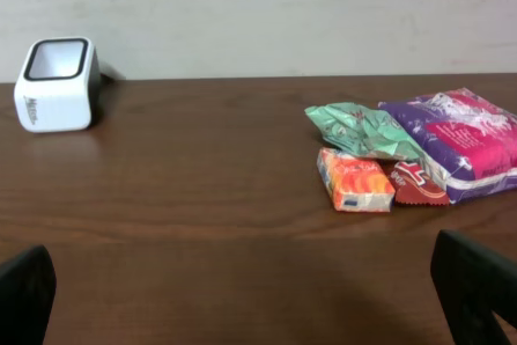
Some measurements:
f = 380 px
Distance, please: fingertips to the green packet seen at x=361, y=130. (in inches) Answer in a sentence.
The green packet seen at x=361, y=130 is located 12.1 inches from the end effector's fingertips.
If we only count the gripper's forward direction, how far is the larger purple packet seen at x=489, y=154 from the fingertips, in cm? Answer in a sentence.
Along the tool axis, the larger purple packet seen at x=489, y=154 sits beyond the tool tip by 22.5 centimetres.
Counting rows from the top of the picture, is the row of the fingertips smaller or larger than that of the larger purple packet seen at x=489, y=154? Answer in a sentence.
The row number is larger for the fingertips.
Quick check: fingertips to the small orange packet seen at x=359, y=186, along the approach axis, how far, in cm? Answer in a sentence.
The axial distance from the jaws to the small orange packet seen at x=359, y=186 is 21.6 centimetres.
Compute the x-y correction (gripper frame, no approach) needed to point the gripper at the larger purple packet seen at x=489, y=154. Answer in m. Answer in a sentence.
Aligning the claw with the larger purple packet seen at x=489, y=154 in the gripper frame takes 0.227 metres right and 0.082 metres down.
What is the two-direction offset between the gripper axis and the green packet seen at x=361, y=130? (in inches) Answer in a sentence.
To center the green packet seen at x=361, y=130 on the tool axis, the gripper moves 4.9 inches right and 3.1 inches down.
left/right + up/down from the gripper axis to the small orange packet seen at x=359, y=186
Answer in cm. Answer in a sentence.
The in-plane displacement from the gripper axis to the small orange packet seen at x=359, y=186 amounts to 11.1 centimetres right and 11.1 centimetres down.
